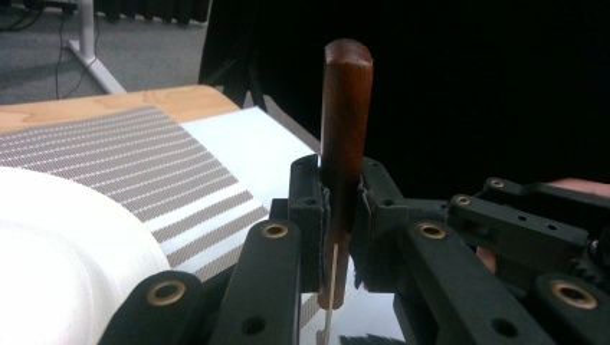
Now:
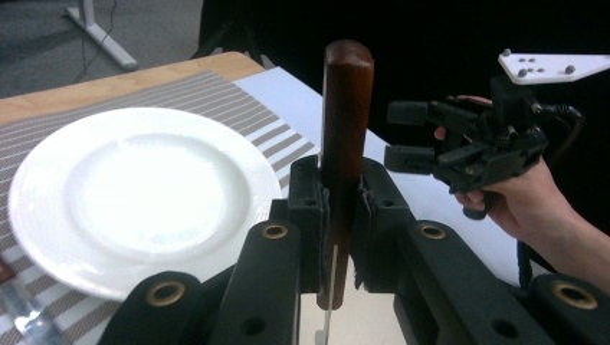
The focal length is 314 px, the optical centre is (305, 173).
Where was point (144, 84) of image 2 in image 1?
[39, 120]
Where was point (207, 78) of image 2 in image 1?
[144, 116]
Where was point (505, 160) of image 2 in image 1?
out of view
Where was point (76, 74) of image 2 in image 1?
hidden
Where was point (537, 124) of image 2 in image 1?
out of view
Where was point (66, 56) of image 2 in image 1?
[56, 87]
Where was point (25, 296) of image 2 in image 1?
out of view
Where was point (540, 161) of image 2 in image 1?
out of view
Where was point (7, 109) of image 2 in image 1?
out of view
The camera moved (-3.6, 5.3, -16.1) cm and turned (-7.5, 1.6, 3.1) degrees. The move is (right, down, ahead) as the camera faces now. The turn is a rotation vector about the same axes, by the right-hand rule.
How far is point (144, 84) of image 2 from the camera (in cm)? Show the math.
Match in image 1: (39, 120)
Lens distortion: small
Corrected for the turn = (39, 120) rotated by (7.5, -1.6, -3.1) degrees = (12, 90)
Shift in x = 12 - 144 = -132 px
Pixels from centre = 12 - 305 = -293 px
Depth = (focal length * move right - pixels from centre * move ahead) / shift = (314 * (-3.6) - (-293) * (-16.1)) / (-132) = (-1130.4 - 4717.3) / (-132) = -5847.7 / (-132) = 44.3 cm
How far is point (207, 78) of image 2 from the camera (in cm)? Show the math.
Match in image 1: (144, 116)
Lens distortion: small
Corrected for the turn = (144, 116) rotated by (7.5, -1.6, -3.1) degrees = (123, 81)
Shift in x = 123 - 207 = -84 px
Pixels from centre = 123 - 305 = -182 px
Depth = (focal length * move right - pixels from centre * move ahead) / shift = (314 * (-3.6) - (-182) * (-16.1)) / (-84) = (-1130.4 - 2930.2) / (-84) = -4060.6 / (-84) = 48.3 cm
